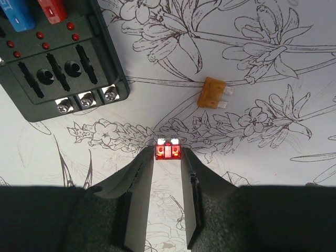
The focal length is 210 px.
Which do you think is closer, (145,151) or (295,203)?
(295,203)

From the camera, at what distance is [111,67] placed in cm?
10.5

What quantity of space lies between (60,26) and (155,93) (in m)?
0.059

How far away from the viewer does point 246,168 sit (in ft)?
0.532

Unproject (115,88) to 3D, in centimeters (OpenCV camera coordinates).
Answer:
(-3.1, -2.2, 11.9)

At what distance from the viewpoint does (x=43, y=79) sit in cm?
10.3

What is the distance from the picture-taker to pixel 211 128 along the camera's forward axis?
14.2cm

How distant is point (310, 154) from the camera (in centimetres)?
15.6

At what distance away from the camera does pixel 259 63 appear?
11.9 cm

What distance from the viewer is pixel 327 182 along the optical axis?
17.2cm

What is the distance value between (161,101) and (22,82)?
0.244 feet

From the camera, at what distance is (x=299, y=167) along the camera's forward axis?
0.163 meters

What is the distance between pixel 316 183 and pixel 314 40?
12.1 cm

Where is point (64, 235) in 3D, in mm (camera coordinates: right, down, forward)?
(-16, 17, 32)

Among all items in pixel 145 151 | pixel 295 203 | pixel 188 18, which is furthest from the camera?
pixel 145 151

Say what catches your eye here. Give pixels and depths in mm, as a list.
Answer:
- loose amber fuse (212, 93): 125 mm
- small red fuse (168, 149): 146 mm

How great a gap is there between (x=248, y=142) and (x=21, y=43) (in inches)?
5.71

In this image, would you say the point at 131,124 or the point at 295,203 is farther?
the point at 131,124
